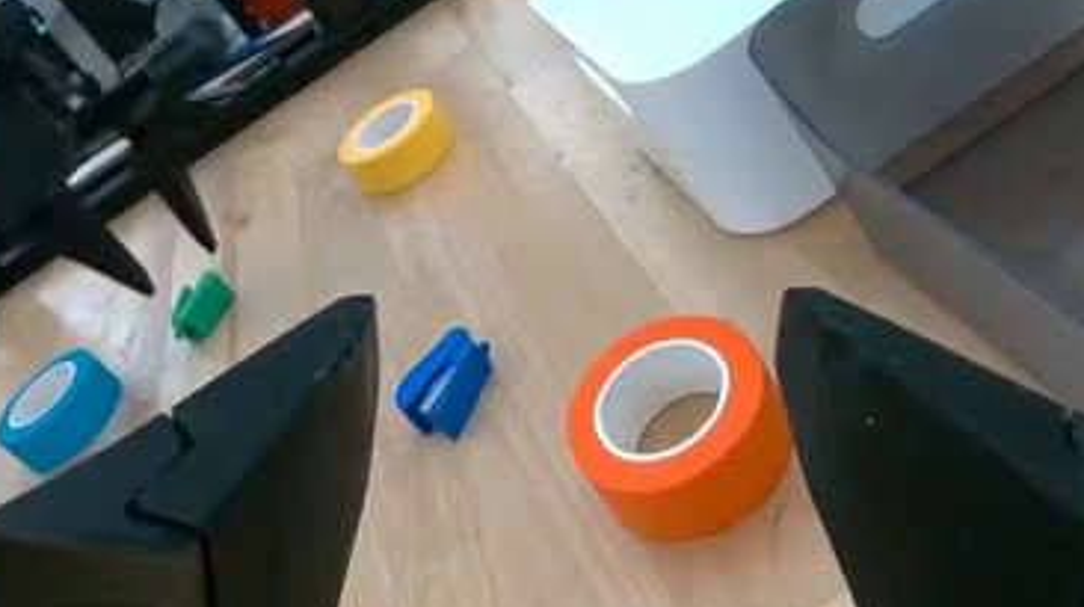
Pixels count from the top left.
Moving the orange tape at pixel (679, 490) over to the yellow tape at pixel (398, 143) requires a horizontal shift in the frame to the left.
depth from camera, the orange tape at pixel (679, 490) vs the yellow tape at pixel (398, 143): closer
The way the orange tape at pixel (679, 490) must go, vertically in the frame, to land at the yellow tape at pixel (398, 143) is up.
